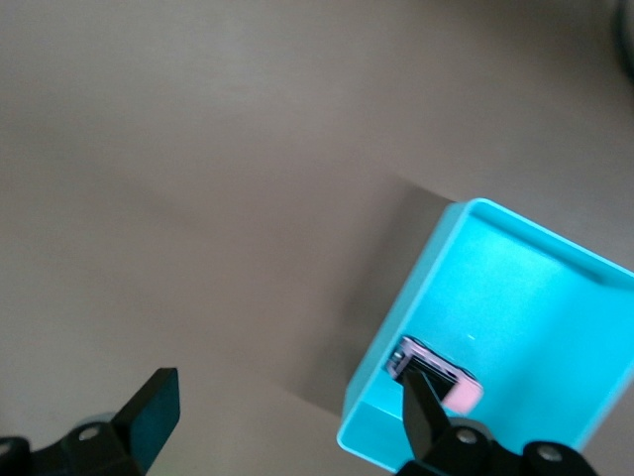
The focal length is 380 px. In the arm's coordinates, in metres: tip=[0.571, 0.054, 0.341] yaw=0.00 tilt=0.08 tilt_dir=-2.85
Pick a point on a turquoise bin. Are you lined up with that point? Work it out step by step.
Turquoise bin: at (529, 311)
Where the gripper would land: (327, 248)
Offset right in the image ≈ 0.264 m
Offset up in the image ≈ -0.083 m
Image right, in the arm's axes = (cos(yaw), sin(yaw)) = (cos(0.00), sin(0.00)) = (1.000, 0.000)
Image up, in the arm's axes = (-sin(yaw), cos(yaw)) = (0.000, 1.000)
Move = offset right · image right + offset up · image up = 0.264 · (1.000, 0.000) + (-0.083) · (0.000, 1.000) = (0.264, -0.083) m
Goal = tip + move = (0.571, 0.054) + (0.264, -0.083) = (0.835, -0.029) m
Length of the move = √(0.264² + (-0.083)²) = 0.277 m
Lined up (within 0.02 m)? 0.277 ≥ 0.02, so no
